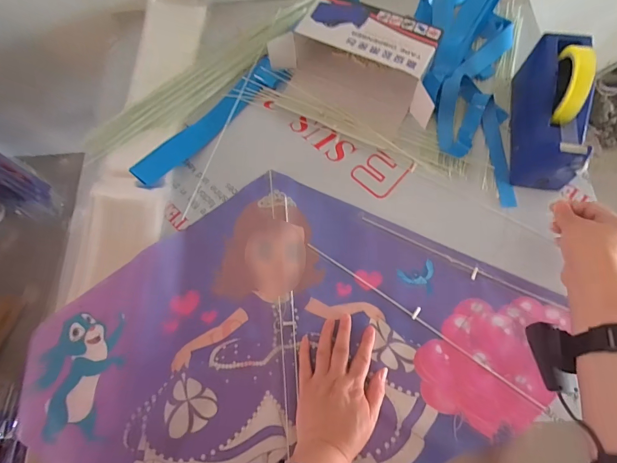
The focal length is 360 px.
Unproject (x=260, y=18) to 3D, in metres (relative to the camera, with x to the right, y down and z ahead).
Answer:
(-0.094, -0.412, 0.690)

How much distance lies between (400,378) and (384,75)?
0.484 metres

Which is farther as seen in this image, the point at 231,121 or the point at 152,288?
the point at 231,121

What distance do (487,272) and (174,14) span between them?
69.9 cm

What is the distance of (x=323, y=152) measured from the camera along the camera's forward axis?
0.574m

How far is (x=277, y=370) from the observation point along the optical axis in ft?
1.527

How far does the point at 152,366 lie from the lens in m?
0.467

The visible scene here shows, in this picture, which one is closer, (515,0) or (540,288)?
(540,288)

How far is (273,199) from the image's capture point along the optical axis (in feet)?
1.792

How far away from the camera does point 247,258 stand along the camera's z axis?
1.710ft

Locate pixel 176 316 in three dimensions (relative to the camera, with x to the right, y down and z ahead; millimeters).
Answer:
(-183, 117, 494)

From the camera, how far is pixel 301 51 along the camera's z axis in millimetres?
606

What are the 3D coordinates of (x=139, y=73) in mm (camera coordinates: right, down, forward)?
(-293, -274, 620)

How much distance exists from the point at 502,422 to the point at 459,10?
2.157 feet

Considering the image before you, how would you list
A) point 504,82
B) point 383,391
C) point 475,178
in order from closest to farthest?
1. point 383,391
2. point 475,178
3. point 504,82

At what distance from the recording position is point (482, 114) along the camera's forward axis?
56.6 cm

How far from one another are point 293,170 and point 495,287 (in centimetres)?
33.7

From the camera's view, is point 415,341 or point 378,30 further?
point 378,30

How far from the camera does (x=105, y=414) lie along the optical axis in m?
0.445

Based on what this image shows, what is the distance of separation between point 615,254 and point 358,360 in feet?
0.983

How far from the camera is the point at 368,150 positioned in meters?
0.568

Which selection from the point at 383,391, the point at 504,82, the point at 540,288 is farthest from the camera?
the point at 504,82

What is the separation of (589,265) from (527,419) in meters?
0.201
